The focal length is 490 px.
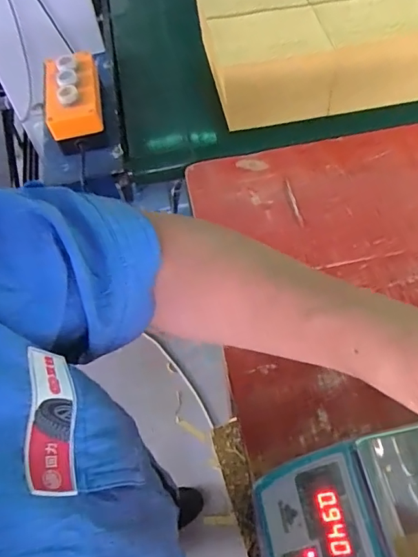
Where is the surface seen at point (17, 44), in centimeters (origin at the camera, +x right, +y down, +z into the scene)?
(-44.5, -54.2, 114.6)

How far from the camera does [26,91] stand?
4.056 feet

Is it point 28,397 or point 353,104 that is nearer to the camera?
point 28,397

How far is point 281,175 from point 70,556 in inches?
22.82

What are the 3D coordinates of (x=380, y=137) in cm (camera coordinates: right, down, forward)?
(26.4, -21.6, 73.5)

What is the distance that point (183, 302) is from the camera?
0.328 metres

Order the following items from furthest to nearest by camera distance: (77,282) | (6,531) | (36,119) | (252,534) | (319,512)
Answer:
(36,119) > (252,534) > (319,512) > (77,282) > (6,531)

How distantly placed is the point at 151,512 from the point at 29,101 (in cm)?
120.2

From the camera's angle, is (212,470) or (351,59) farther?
(212,470)

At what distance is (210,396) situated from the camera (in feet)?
4.333

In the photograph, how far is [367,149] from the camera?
728 millimetres

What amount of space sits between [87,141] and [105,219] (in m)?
0.428

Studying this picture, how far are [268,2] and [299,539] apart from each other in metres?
0.707

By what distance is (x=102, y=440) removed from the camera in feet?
0.887

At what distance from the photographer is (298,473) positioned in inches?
17.16

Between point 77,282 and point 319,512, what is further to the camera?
point 319,512

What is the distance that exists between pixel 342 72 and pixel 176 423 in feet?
3.319

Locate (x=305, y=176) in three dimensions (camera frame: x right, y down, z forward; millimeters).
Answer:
(141, -150, 707)

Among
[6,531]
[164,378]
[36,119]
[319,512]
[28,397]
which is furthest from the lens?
[164,378]

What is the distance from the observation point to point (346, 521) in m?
0.402

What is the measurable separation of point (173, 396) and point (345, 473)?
40.58 inches

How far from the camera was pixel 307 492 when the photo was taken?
1.403ft

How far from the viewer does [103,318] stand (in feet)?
0.988
